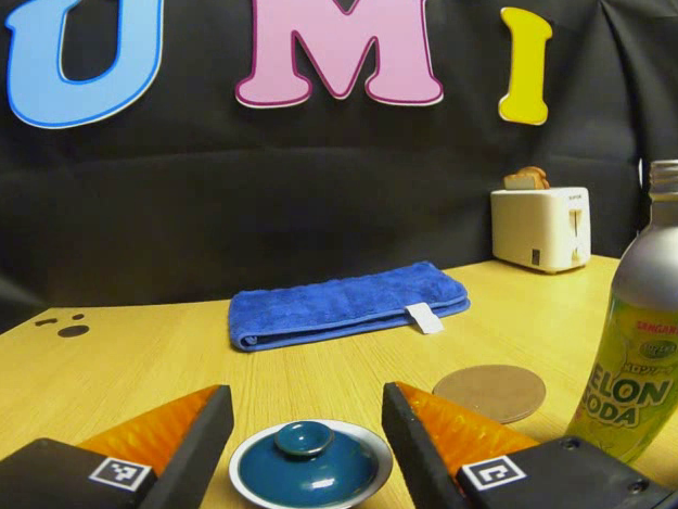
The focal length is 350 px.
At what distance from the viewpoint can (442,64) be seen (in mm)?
532

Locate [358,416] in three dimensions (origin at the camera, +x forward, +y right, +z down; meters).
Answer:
(0.258, 0.019, 0.151)

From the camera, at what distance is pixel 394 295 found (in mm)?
498

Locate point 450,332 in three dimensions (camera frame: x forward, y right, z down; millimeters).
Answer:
(407, 140, 111)

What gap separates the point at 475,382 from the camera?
274 mm

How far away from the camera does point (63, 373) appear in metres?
0.289

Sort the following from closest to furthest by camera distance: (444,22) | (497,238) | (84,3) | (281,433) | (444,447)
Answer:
1. (444,447)
2. (281,433)
3. (84,3)
4. (444,22)
5. (497,238)

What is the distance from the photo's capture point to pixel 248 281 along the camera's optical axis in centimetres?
60.4

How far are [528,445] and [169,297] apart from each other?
2.009ft

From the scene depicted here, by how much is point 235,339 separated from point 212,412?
0.956 feet

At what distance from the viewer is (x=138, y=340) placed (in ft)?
1.368

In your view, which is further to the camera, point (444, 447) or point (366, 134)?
point (366, 134)

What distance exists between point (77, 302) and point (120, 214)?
9.08 inches

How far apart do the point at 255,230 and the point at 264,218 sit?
1.09 inches

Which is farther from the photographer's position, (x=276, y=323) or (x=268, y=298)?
(x=268, y=298)

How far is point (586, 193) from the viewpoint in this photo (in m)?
0.545

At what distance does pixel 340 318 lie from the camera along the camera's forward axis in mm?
443

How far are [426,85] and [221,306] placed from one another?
1.897 feet

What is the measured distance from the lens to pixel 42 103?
34.1cm

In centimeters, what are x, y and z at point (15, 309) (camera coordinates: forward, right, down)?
(45.7, -63.4, 14.4)

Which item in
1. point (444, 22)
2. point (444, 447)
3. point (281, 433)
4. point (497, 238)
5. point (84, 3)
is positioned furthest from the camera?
point (497, 238)

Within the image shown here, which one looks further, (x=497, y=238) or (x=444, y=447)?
(x=497, y=238)

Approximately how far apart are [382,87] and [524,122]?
1.152ft
